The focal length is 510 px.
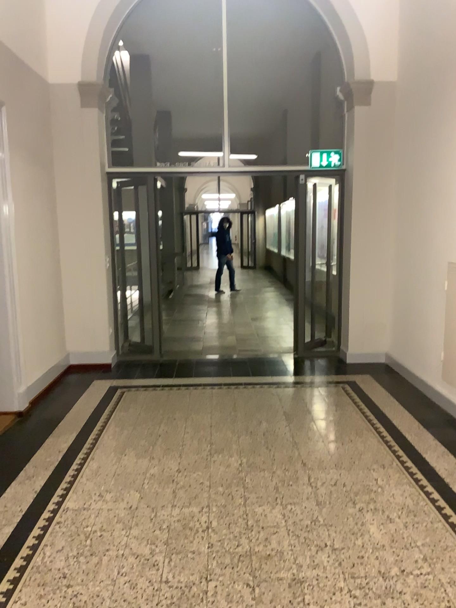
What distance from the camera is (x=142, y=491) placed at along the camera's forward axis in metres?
2.93

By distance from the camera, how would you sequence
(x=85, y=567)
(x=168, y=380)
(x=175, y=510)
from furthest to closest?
(x=168, y=380)
(x=175, y=510)
(x=85, y=567)

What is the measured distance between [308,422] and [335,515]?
127 cm

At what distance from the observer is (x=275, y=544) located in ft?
7.99

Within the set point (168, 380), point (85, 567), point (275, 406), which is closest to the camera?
point (85, 567)

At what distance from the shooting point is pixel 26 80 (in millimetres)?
4430

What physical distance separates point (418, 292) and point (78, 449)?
3290 millimetres

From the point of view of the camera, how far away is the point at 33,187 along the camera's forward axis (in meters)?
4.63

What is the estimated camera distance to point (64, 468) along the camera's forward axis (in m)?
3.22

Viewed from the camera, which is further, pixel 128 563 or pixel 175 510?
pixel 175 510

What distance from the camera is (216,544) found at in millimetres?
2438

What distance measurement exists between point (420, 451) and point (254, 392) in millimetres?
1655

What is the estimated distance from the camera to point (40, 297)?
4.73m

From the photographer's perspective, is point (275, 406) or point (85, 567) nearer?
point (85, 567)

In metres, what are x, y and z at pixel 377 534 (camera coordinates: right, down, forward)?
(0.74, 1.17, 2.50)

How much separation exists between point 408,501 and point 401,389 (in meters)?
1.95

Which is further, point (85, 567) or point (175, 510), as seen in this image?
point (175, 510)

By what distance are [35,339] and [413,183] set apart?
3800 millimetres

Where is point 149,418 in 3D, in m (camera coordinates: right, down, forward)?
(-0.62, 0.97, 4.05)

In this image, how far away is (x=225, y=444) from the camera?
3553 millimetres

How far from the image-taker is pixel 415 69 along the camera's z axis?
475cm

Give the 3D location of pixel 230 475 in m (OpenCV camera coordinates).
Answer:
(0.02, 1.09, 3.11)

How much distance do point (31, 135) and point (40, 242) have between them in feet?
3.19
